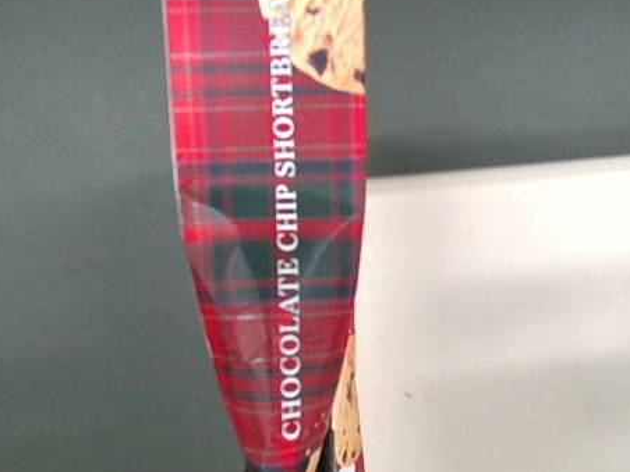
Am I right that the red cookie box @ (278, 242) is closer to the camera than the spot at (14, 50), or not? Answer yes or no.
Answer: yes
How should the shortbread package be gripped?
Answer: Gently, to avoid crushing the contents
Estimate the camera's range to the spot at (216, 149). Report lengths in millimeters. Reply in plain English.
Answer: Roughly 104 mm from the viewpoint.
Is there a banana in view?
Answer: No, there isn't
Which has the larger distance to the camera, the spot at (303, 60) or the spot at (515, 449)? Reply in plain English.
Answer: I think the spot at (515, 449).
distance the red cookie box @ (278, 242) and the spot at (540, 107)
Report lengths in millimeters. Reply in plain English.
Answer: About 257 mm apart.
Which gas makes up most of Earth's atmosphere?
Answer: Nitrogen
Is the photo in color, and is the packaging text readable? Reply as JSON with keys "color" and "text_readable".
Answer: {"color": true, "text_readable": true}
